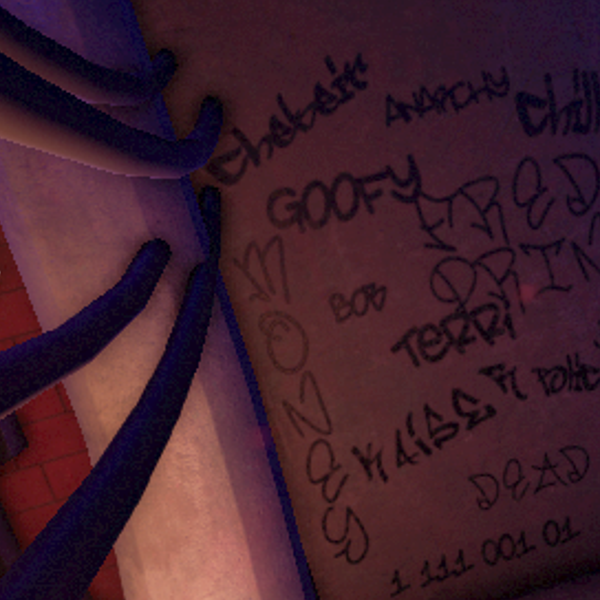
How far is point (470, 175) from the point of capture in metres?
6.21

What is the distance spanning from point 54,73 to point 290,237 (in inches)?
137

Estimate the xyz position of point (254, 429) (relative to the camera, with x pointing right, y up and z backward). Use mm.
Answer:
(-281, -913, -4958)

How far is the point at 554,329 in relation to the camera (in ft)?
20.8

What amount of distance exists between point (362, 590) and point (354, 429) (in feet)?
5.43

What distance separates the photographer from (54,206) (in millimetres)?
4706

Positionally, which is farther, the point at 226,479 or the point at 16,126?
the point at 226,479

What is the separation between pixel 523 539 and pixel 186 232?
4418mm

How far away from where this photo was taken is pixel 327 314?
6411 mm

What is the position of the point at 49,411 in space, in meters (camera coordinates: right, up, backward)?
(-2.83, -1.34, -8.74)

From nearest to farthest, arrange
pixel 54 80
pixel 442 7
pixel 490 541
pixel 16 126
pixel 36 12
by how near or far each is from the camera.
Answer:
pixel 16 126 → pixel 54 80 → pixel 36 12 → pixel 442 7 → pixel 490 541

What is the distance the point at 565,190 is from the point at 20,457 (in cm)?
684

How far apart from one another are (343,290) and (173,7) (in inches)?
105

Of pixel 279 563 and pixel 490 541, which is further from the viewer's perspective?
pixel 490 541

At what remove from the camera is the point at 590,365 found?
6.37 meters

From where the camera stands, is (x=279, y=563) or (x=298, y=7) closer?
(x=279, y=563)

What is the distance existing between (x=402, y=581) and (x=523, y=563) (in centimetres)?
123

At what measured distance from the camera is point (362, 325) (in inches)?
252

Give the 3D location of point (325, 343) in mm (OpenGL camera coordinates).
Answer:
(271, -412, -6445)

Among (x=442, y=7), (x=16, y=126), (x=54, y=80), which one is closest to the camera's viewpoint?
(x=16, y=126)

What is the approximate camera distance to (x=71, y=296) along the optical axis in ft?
15.6

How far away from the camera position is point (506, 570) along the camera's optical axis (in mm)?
6643

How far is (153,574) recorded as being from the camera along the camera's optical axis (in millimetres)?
4686
